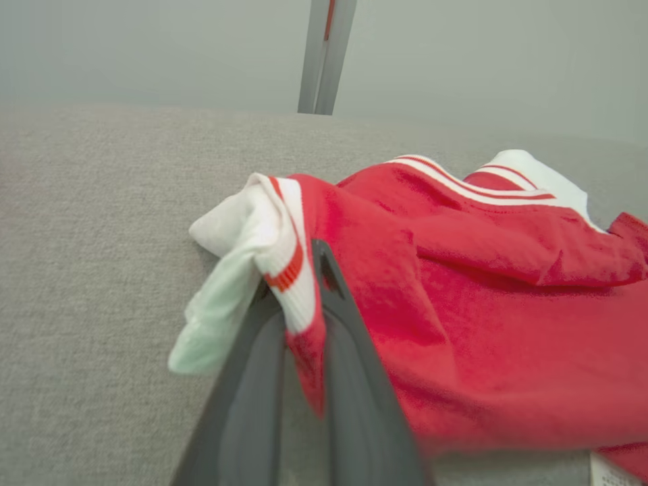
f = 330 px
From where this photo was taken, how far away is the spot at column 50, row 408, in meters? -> 0.118
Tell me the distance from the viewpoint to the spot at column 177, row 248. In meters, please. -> 0.184
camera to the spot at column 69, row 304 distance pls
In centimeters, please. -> 14.7
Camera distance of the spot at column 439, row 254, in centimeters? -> 15.4
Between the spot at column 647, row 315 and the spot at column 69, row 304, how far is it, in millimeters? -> 314
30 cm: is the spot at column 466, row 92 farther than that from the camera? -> yes
